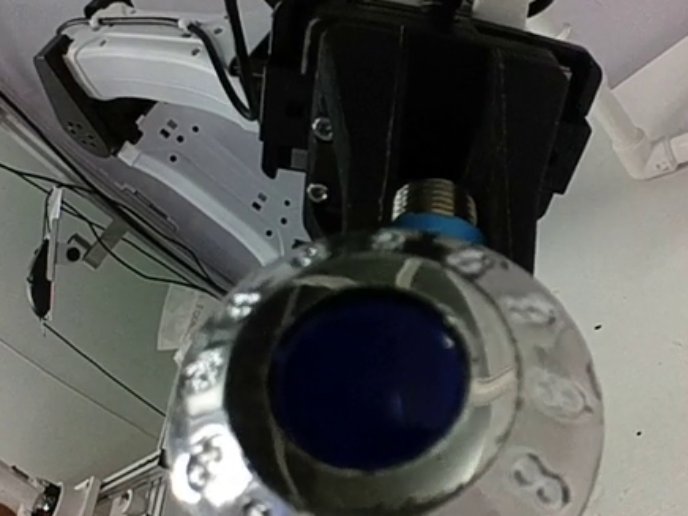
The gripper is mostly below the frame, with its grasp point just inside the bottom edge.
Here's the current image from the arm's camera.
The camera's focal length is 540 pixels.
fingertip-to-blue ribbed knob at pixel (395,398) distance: 37 mm
